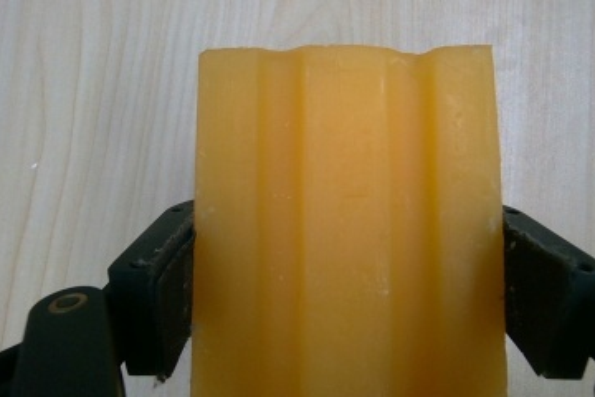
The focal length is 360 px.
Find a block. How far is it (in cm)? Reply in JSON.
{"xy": [351, 224], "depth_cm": 7.6}
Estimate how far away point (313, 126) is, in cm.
7.7
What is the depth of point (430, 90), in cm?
8.0
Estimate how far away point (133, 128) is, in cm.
17.5
